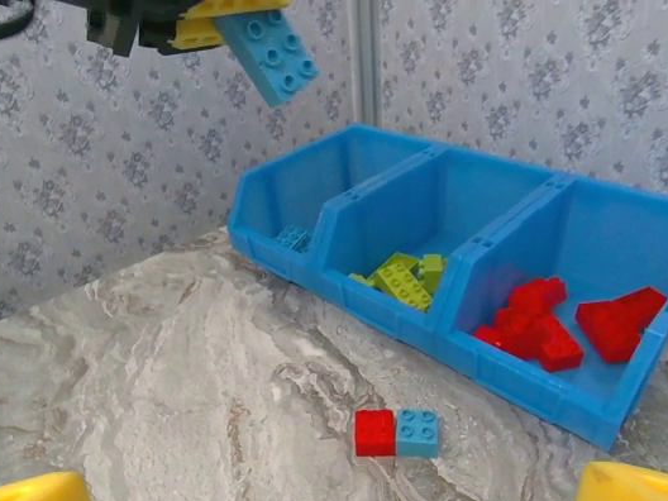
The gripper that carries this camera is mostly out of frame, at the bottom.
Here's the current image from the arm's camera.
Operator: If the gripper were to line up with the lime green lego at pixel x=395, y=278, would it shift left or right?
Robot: right
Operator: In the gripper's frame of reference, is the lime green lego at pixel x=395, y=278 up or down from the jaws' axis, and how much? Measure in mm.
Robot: down: 127
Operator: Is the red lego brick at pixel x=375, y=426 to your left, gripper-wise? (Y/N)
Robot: N.
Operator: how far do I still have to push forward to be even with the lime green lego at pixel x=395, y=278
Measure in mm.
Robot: 415
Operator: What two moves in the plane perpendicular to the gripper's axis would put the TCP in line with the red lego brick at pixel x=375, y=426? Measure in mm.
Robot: right: 37 and down: 185
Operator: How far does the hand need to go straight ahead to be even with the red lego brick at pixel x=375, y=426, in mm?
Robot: 246
